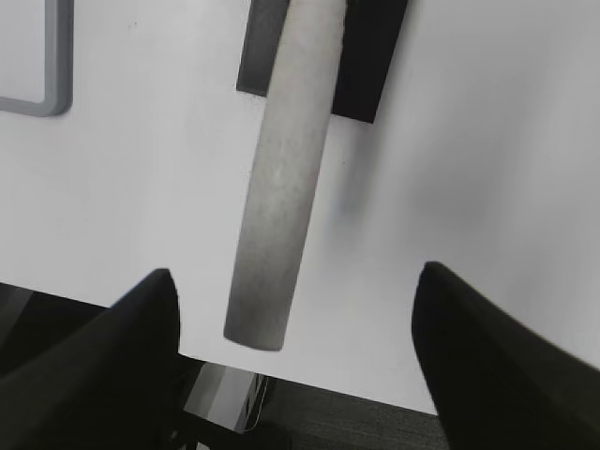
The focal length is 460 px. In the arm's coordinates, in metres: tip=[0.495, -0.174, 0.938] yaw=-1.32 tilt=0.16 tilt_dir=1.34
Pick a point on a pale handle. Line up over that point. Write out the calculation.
Pale handle: pixel (282, 179)
Spot straight below the gripper: (304, 274)
Offset right in the picture ≈ -0.006 m
Offset up in the picture ≈ 0.030 m
Picture right, in the arm's axes = (cos(yaw), sin(yaw)) = (cos(-1.32), sin(-1.32)) = (0.248, -0.969)
Picture up, in the arm's axes = (-sin(yaw), cos(yaw)) = (0.969, 0.248)
Move = offset right * picture right + offset up * picture up = -0.006 * (0.248, -0.969) + 0.030 * (0.969, 0.248) = (0.028, 0.013) m
Target = tip + move = (0.495, -0.174) + (0.028, 0.013) = (0.523, -0.161) m
Length of the move = sqrt(0.028^2 + 0.013^2) = 0.031 m
Lined up already (within 0.02 m)? 0.031 >= 0.02, so no
